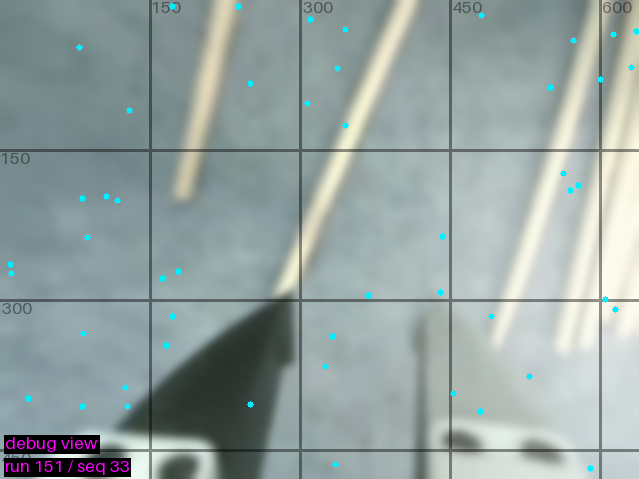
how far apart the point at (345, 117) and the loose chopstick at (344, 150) ~0.4 inches
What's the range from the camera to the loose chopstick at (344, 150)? ~5.8 inches
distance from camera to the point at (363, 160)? ~5.9 inches
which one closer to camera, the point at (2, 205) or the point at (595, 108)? the point at (595, 108)
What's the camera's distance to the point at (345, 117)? ~5.8 inches
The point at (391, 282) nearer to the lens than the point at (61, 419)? yes
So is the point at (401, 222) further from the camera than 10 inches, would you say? no
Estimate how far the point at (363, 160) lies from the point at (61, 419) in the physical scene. ~6.8 inches
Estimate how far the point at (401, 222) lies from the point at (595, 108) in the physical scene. ~2.7 inches
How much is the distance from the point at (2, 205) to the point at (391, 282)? ~5.7 inches
